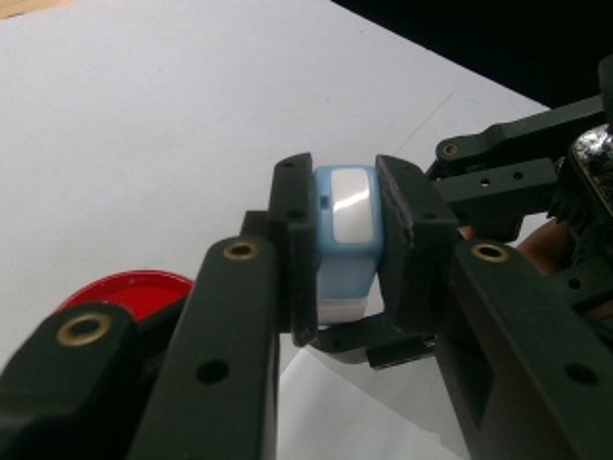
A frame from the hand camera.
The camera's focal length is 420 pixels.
Question: Is the point at (324, 434) farther from the camera than the point at (355, 96)?
A. Yes B. No
Answer: B.

Question: Is the point at (393, 75) farther from the camera than the point at (192, 367)?
A. No B. Yes
Answer: B.

Question: Is the point at (23, 18) farther from the camera than the point at (238, 319)?
A. No B. Yes
Answer: B.

Question: What's the distance from my viewpoint to the point at (0, 169)?
A. 0.228 m B. 0.477 m
Answer: A.

